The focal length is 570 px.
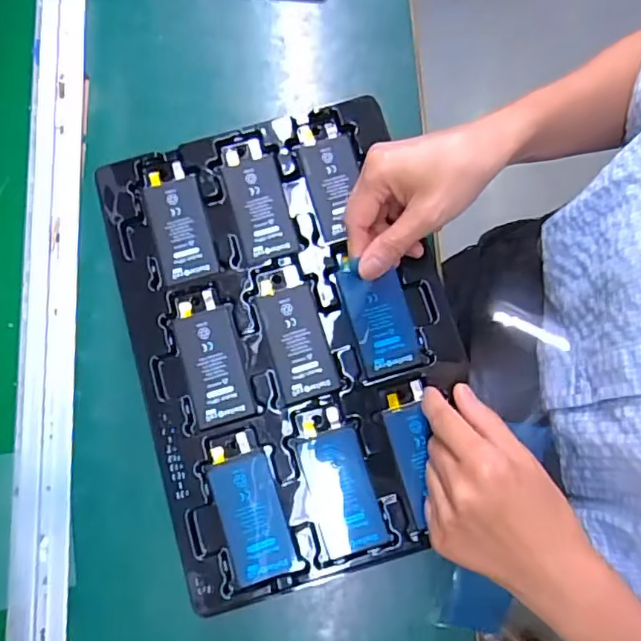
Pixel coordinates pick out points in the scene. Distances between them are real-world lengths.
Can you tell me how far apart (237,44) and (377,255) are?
27.0 cm

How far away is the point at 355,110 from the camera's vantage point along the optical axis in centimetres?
44.9

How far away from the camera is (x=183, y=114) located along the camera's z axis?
19.79 inches

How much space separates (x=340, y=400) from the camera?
412mm

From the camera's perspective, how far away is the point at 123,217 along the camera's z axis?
0.43 metres

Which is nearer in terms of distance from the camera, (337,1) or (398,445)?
(398,445)

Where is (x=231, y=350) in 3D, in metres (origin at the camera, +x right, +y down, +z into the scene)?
(-0.065, 0.022, 0.420)

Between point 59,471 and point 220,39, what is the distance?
1.301ft

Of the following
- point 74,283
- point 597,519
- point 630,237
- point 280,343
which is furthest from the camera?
point 74,283

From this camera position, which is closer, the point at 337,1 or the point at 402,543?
the point at 402,543

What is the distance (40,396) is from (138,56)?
31.0 centimetres

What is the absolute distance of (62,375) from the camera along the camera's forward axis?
18.19 inches

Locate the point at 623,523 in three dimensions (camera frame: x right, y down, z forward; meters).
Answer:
(0.177, 0.119, 0.336)

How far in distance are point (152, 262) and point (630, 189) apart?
32.6 cm

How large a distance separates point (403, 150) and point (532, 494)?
8.72 inches

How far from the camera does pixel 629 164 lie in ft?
1.14

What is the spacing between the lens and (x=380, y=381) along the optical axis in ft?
1.35

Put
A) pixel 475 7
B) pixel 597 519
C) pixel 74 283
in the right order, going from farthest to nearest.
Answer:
pixel 475 7
pixel 74 283
pixel 597 519

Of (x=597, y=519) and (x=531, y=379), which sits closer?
(x=597, y=519)

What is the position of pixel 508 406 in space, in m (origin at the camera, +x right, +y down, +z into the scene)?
(0.167, 0.077, 0.512)

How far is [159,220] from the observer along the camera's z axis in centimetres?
44.0

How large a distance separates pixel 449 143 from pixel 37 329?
35.1 centimetres

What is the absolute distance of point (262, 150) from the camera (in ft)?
1.49
